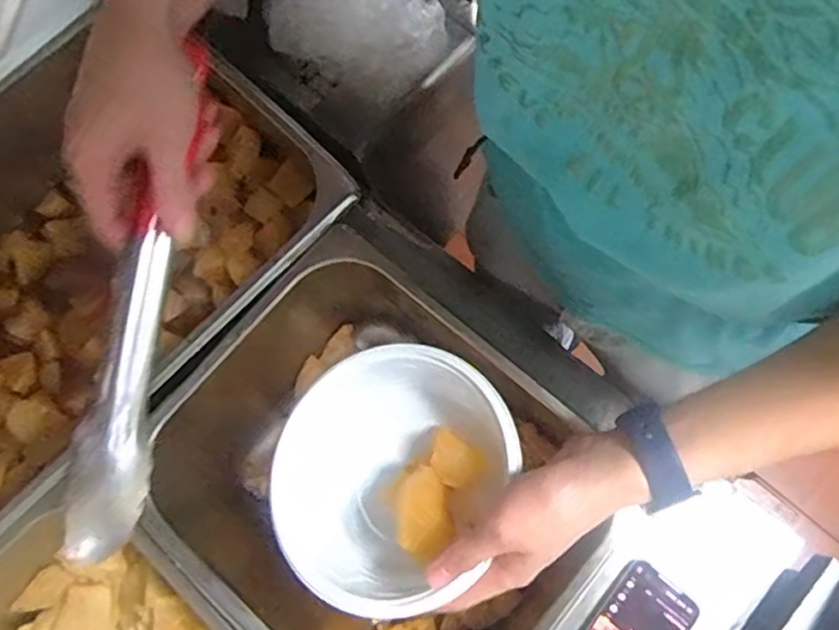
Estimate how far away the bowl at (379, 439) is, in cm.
44.6
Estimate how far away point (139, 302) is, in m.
0.373
